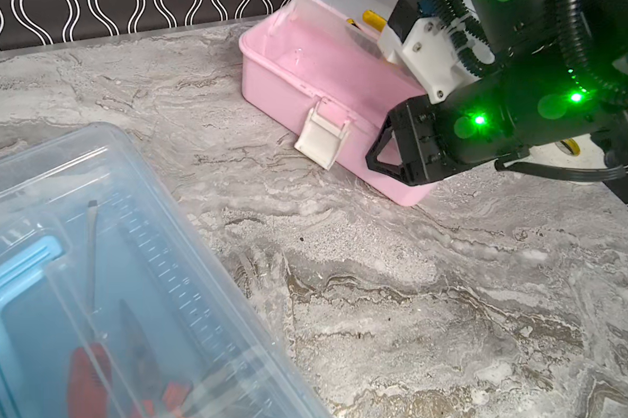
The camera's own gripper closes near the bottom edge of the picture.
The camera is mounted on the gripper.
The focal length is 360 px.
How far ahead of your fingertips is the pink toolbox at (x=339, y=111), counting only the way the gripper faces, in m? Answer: 0.318 meters.
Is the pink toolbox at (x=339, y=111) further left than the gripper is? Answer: No.
